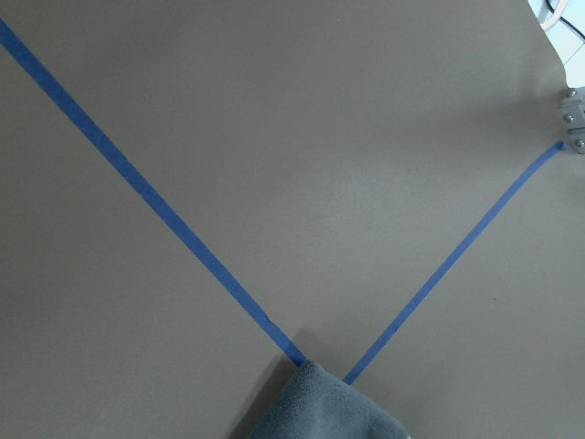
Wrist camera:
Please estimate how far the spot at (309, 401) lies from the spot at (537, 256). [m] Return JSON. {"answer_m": 0.298}
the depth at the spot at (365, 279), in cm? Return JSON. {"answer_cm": 37.4}
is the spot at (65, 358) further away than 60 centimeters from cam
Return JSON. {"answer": false}
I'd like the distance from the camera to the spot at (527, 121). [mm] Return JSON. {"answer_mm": 437}
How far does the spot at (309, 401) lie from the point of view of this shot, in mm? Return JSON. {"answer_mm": 338}
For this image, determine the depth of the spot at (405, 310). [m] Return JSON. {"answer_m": 0.394}
